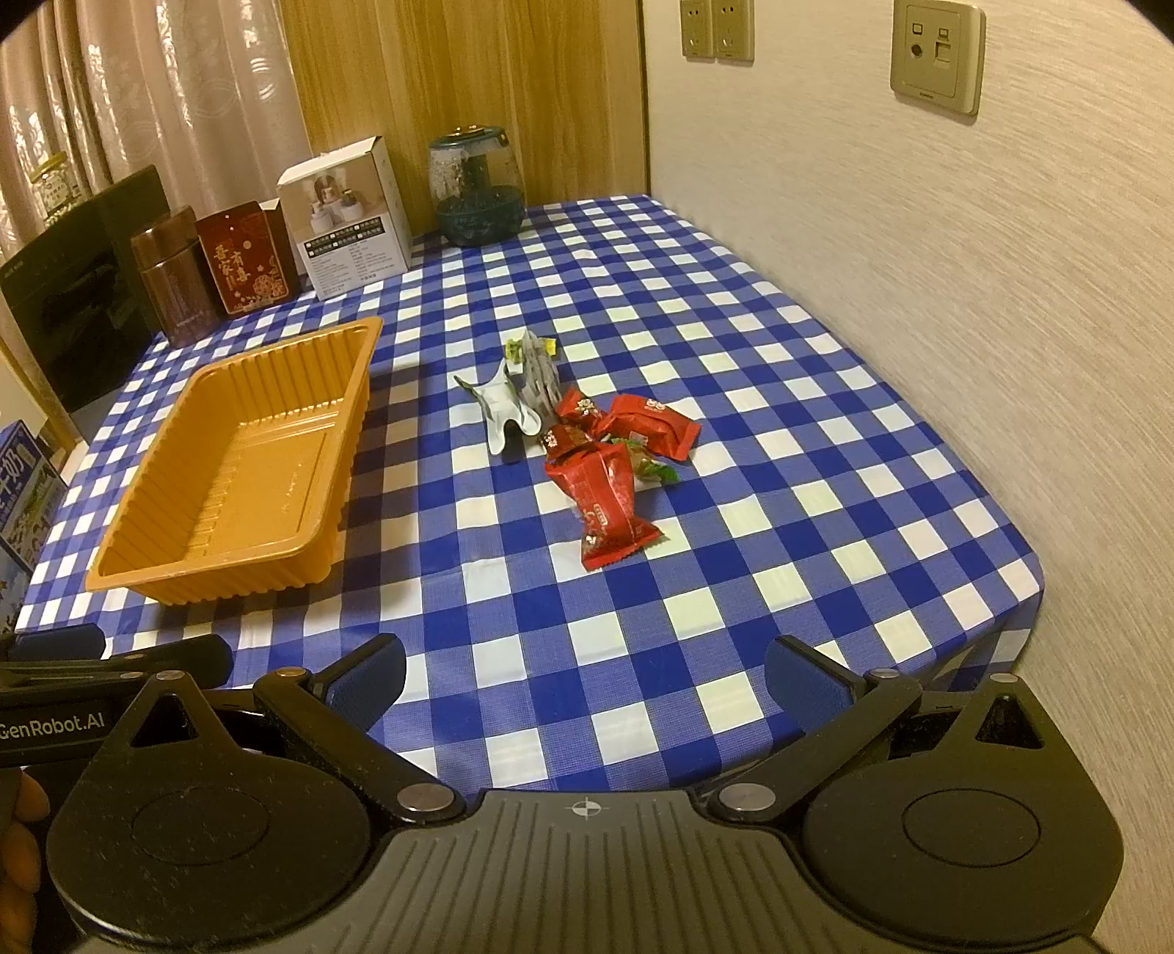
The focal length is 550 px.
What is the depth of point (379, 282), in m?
0.66
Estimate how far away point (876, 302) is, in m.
0.41
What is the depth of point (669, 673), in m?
0.28
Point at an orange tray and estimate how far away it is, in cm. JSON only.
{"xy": [234, 498], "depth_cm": 40.2}
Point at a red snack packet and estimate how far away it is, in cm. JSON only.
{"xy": [637, 419], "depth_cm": 37.9}
